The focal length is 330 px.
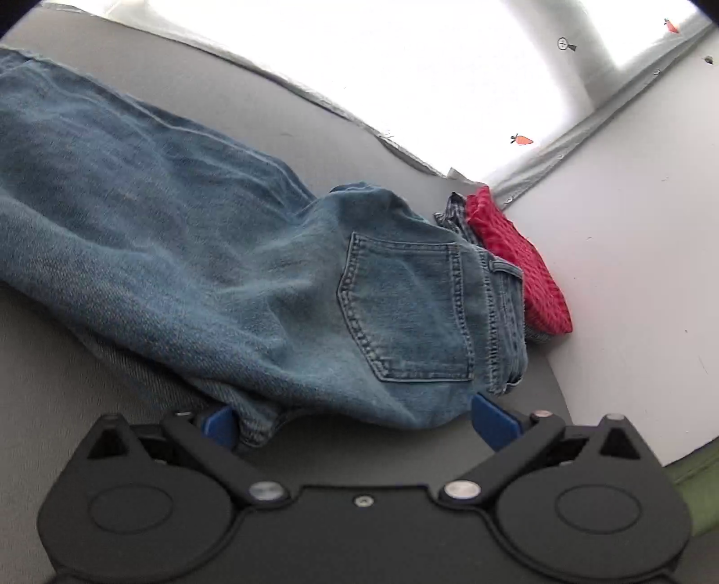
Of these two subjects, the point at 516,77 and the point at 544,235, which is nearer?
the point at 516,77

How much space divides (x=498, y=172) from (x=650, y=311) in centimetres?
48.3

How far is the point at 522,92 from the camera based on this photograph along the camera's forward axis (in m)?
0.52

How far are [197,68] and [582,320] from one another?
768mm

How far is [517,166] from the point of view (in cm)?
69.6

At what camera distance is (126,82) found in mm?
223

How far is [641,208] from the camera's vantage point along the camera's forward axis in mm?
467

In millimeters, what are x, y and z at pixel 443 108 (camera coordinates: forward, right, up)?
(559, 151, 399)

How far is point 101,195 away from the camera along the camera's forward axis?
0.14m

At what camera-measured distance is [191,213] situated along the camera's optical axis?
0.19 meters

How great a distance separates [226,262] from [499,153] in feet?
2.35

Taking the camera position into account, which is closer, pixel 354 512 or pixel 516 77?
pixel 354 512

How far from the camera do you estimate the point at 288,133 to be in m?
0.38

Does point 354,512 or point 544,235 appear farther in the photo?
point 544,235

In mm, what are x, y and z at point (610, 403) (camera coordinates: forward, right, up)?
(462, 435, -165)

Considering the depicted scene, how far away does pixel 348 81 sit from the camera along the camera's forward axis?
485 mm

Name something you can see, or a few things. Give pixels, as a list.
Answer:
- red cloth (516, 260)
- back pocket (404, 309)

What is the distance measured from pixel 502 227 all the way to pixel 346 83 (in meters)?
0.37
